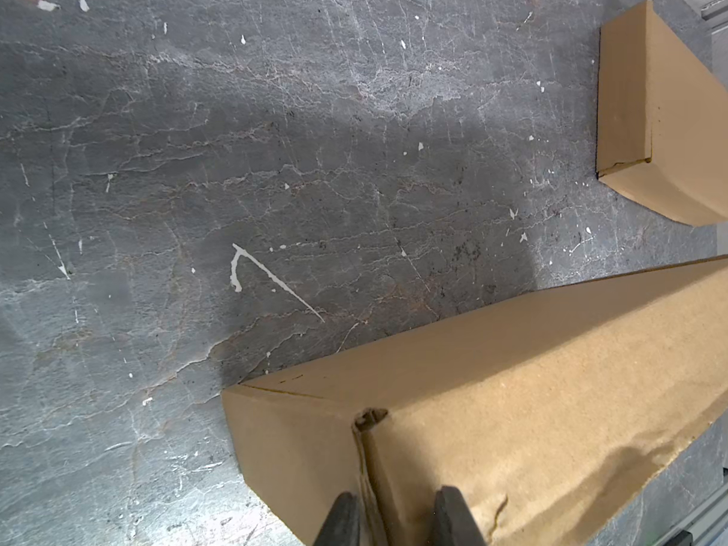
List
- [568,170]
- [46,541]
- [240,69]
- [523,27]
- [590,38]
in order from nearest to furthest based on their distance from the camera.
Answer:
1. [46,541]
2. [240,69]
3. [523,27]
4. [568,170]
5. [590,38]

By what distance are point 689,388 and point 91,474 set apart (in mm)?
271

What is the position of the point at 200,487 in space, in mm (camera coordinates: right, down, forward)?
(-86, 107, 219)

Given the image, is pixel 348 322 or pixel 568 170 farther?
pixel 568 170

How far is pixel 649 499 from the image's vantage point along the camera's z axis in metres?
0.472

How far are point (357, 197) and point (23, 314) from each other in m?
0.181

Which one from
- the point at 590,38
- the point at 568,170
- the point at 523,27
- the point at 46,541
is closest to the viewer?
the point at 46,541

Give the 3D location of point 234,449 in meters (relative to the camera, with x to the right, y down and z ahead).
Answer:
(-0.071, 0.093, 0.228)

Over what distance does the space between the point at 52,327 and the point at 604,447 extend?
0.760 feet

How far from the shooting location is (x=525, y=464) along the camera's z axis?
10.8cm

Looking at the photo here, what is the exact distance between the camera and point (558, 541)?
0.107 m

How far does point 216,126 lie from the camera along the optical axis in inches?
9.15

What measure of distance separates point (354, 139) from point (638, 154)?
30.7 cm

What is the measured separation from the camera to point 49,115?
7.75 inches

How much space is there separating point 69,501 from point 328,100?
243mm

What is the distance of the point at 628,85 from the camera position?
406mm

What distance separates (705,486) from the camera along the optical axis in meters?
0.561

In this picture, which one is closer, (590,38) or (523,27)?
(523,27)

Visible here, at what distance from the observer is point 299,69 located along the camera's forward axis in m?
0.258

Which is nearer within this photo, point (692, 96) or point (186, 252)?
point (186, 252)

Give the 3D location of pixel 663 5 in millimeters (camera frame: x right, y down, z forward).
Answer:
(416, -346, 536)

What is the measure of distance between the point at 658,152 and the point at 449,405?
0.433m

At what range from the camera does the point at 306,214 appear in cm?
25.6
